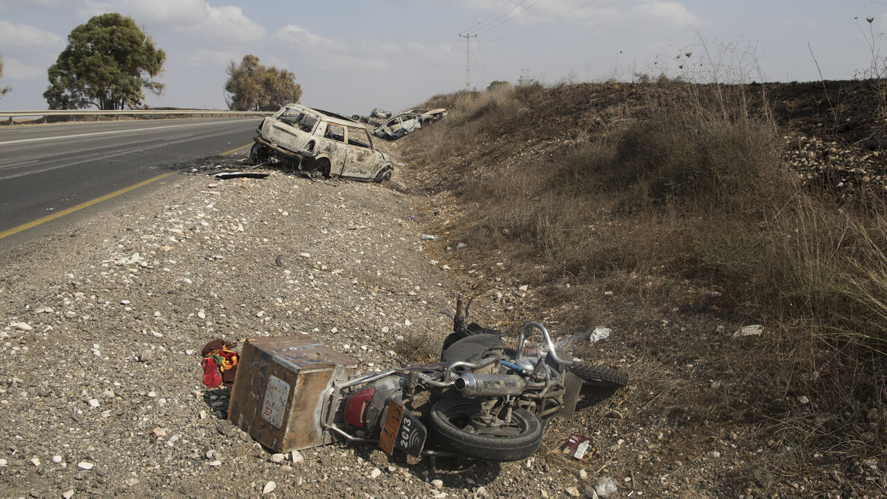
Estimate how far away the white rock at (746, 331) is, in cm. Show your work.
Opposite edges: (734, 332), (763, 330)
True size ≈ 21.9 cm
Size in the image = √((763 − 734)² + (332 − 330)²) = 29 px
Focal length ≈ 540 px
Distance = focal length × true size ÷ size in the image = 540 × 21.9 ÷ 29 = 407.8 cm
